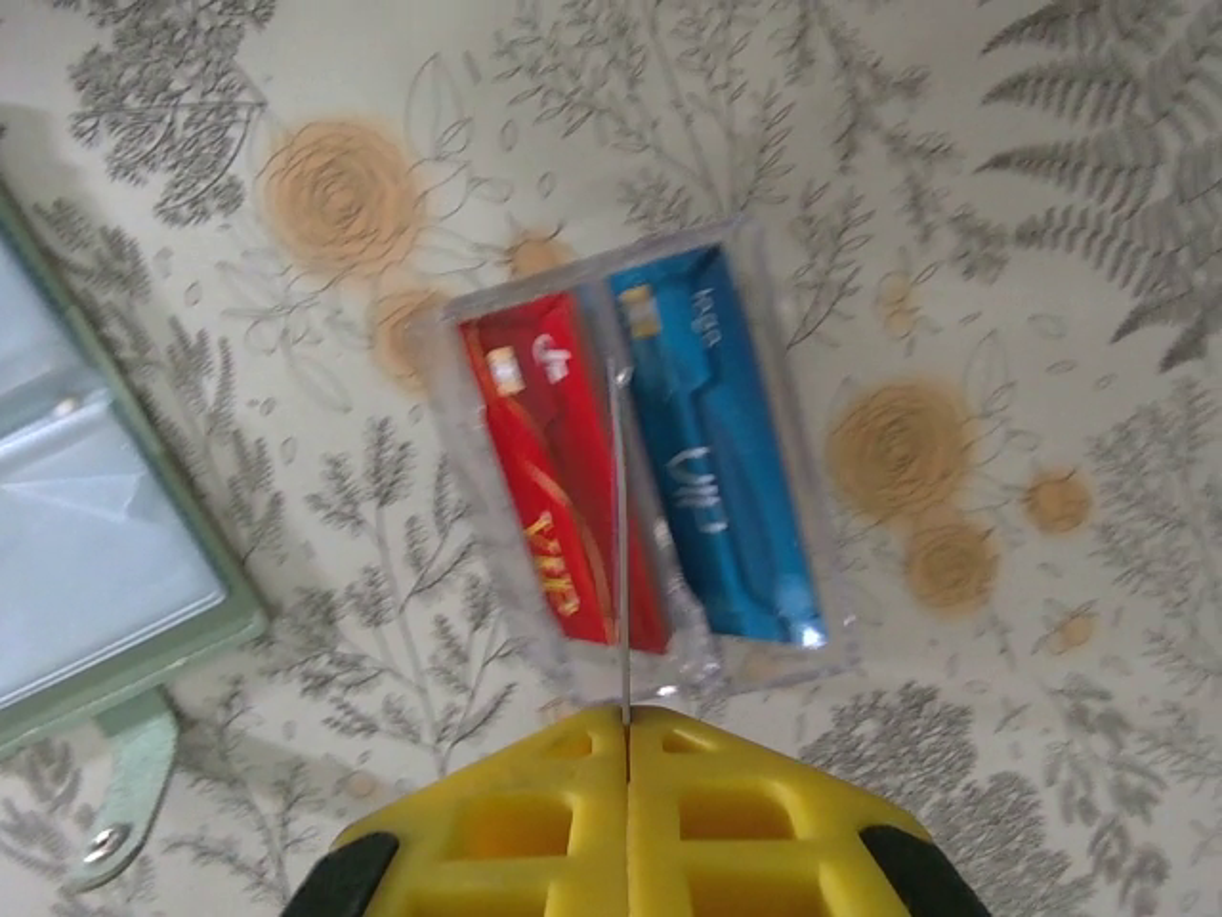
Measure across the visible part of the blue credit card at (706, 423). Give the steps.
True size ≈ 9.2 cm
Edge pixels: (664, 259), (761, 639)
Apparent size = √((761 - 664)² + (639 - 259)²) = 392 px
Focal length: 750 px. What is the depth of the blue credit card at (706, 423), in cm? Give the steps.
Distance from the camera = focal length · true size / apparent size = 750 · 9.2 / 392 = 17.6 cm
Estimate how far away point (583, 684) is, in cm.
23.1
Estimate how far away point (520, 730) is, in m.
0.233
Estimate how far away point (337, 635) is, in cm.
22.1
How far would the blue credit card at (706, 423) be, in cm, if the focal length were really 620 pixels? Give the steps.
Distance from the camera = focal length · true size / apparent size = 620 · 9.2 / 392 = 14.6 cm
